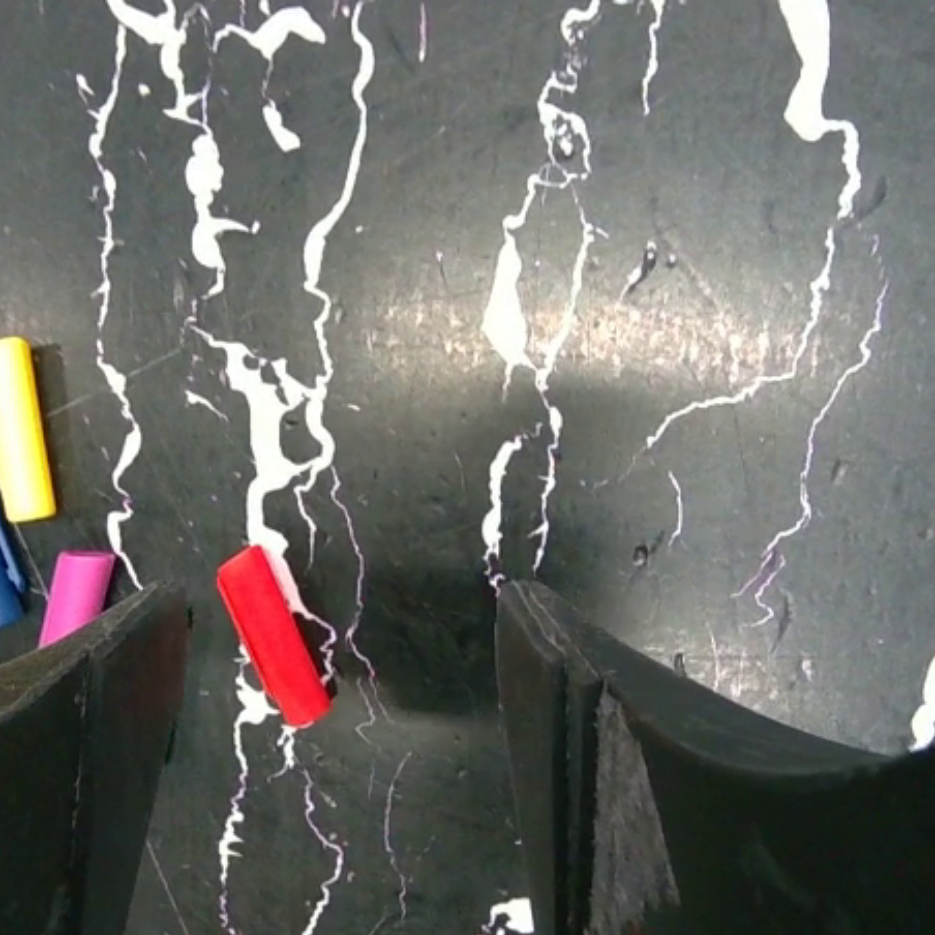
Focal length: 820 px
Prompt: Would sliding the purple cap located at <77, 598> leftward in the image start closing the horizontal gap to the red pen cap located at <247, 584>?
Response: No.

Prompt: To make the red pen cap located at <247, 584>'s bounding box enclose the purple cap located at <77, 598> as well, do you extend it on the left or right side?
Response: Left.

